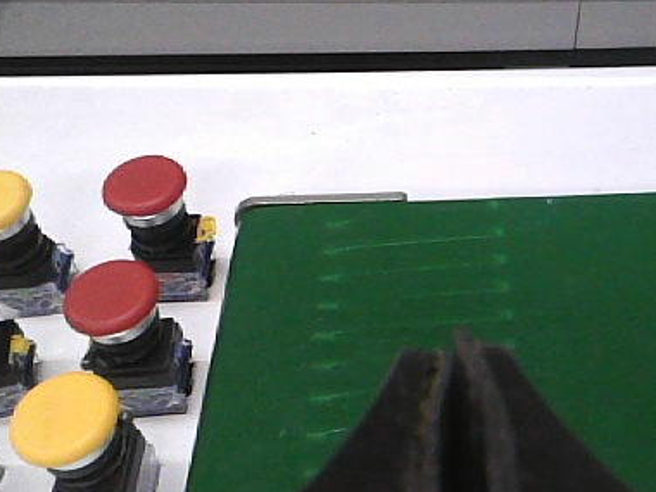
open gripper how much for the red button, in centimeters? Round it. Say it as you would aloud. -> four centimetres
Range to the red button, in centimeters? Round it. Say it as you would aloud. -> thirty-five centimetres
Which one is farther, camera-wise: the white bench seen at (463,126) or the green conveyor belt? -> the white bench
